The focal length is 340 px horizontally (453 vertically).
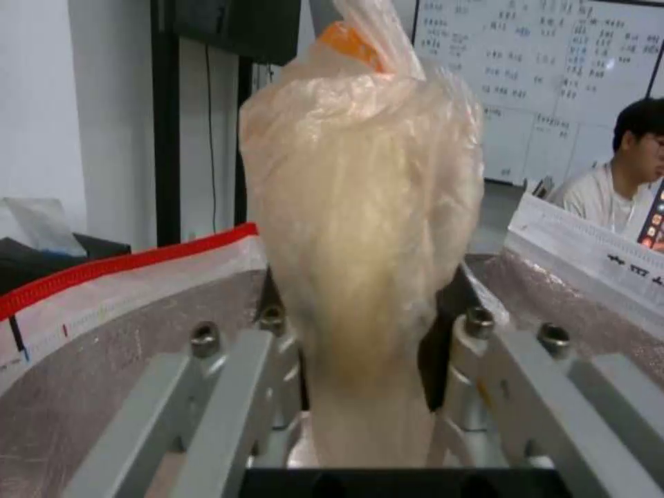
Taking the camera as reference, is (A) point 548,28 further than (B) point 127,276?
Yes

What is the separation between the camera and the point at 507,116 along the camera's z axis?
242.8 centimetres

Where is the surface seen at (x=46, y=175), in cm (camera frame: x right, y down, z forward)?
(-56.9, -11.1, 66.1)

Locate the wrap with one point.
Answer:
[360,208]

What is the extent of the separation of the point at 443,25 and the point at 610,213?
134.3cm

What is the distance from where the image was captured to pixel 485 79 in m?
2.348

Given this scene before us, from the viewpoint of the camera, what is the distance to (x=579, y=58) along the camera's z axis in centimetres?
227.8

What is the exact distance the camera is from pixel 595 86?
232.6cm

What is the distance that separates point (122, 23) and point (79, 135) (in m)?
0.200

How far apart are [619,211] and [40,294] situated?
2014 millimetres

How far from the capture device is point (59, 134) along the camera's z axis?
0.636 metres

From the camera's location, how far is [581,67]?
2.293m

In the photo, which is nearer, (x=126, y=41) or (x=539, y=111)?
(x=126, y=41)

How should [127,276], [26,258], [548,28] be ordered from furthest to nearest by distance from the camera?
[548,28], [26,258], [127,276]

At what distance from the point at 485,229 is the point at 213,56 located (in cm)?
237.4

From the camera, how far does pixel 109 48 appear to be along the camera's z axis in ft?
2.190

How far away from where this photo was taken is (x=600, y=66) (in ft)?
7.492

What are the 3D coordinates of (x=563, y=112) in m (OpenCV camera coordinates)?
(1.660, -0.741, 2.394)
